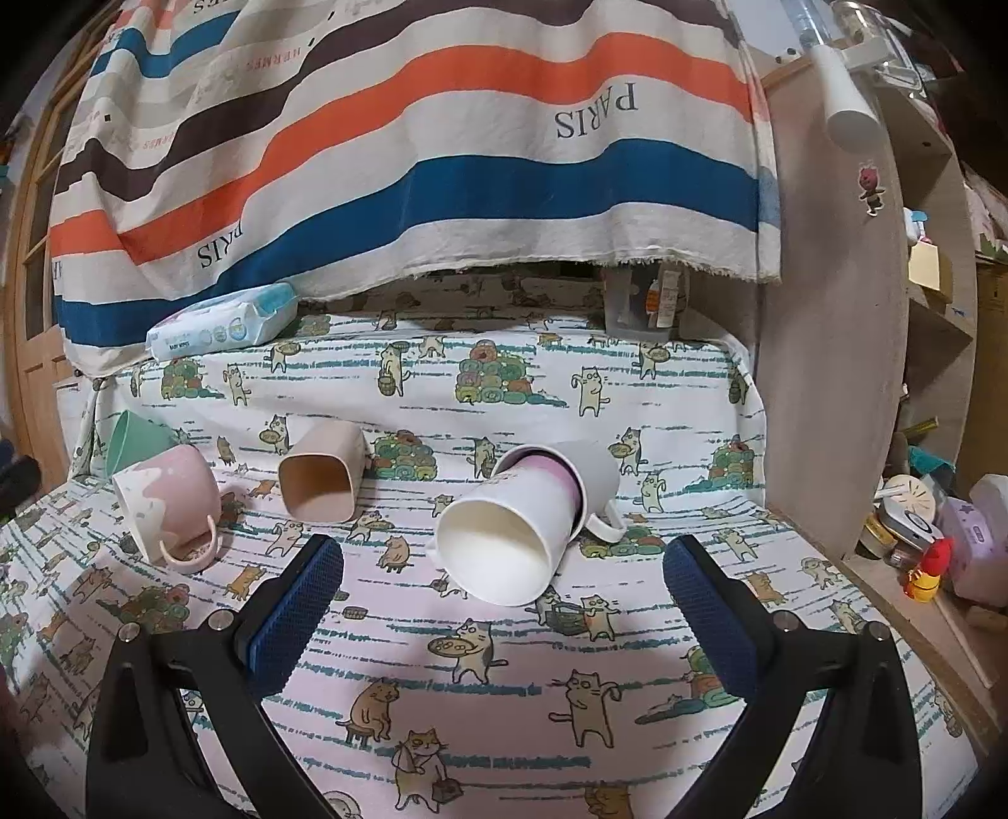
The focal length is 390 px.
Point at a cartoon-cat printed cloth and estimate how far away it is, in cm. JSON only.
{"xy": [425, 698], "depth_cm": 16.1}
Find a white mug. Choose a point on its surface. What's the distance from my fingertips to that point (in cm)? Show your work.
Where the fingertips would meet: at (507, 531), depth ≈ 12.9 cm
White mug: at (502, 538), depth ≈ 26.3 cm
Ahead = object depth − fingertip depth = 26.3 − 12.9 = 13.4 cm
Right of the fingertips ≈ -0.2 cm
Down from the fingertips ≈ 4.3 cm
Distance = √(ahead² + right² + down²) = √(13.4² + (-0.2)² + 4.3²) = 14.1 cm
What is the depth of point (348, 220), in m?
0.367
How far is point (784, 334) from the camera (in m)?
0.327
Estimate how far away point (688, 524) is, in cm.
33.3
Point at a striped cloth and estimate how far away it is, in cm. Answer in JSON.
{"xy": [351, 146], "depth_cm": 32.4}
